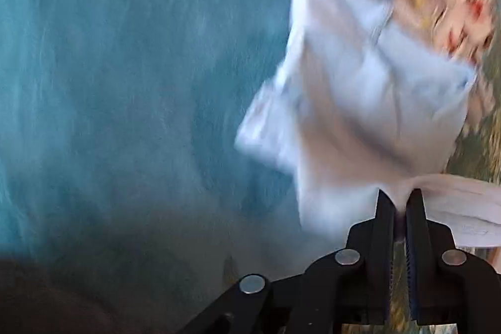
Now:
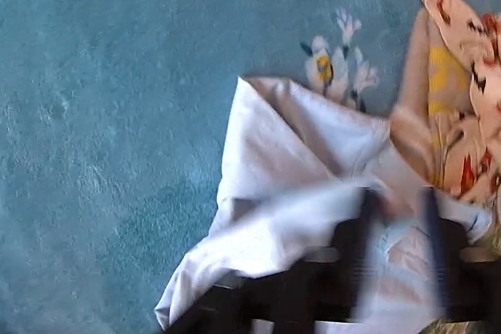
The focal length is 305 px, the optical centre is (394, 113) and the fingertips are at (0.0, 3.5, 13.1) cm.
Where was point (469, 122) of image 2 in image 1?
[446, 8]
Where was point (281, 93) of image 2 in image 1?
out of view
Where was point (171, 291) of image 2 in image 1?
[260, 104]
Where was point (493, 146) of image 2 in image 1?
[467, 22]
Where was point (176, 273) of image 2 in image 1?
[262, 93]
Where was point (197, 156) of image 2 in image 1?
[273, 13]
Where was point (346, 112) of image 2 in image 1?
out of view
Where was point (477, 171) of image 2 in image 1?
[457, 40]
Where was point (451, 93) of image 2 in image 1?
out of view
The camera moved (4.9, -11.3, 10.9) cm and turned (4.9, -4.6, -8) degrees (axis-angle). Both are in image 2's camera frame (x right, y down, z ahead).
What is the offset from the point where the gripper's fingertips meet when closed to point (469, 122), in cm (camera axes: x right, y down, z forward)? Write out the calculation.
In image 1: (446, 8)
Lens distortion: too large to triangulate
Estimated depth ≈ 31.3 cm
Right of the camera ≈ 7.9 cm
Down from the camera ≈ 0.9 cm
From the fingertips = (right, down, depth) - fingertips = (7.9, 0.9, 31.3) - (0.0, 3.5, 13.1) = (7.9, -2.6, 18.2) cm
If I closed now, would that point be between the fingertips? no
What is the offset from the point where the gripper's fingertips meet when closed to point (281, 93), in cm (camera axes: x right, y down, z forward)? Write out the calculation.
In image 1: out of view, so can't triangulate
Estimated depth ≈ 21.4 cm
Right of the camera ≈ -8.3 cm
Down from the camera ≈ -1.5 cm
From the fingertips = (right, down, depth) - fingertips = (-8.3, -1.5, 21.4) - (0.0, 3.5, 13.1) = (-8.3, -5.0, 8.3) cm
If I closed now, would that point be between the fingertips? no
